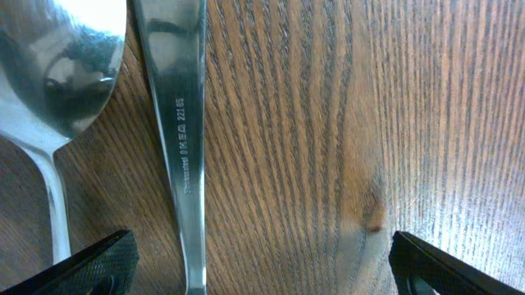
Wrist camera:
**Question:** Gripper needs to face the utensil seen at [61, 34]. What's the shift across and up/down? Answer in cm. No need to be exact.
**Answer:** The move is 5 centimeters to the left and 7 centimeters up.

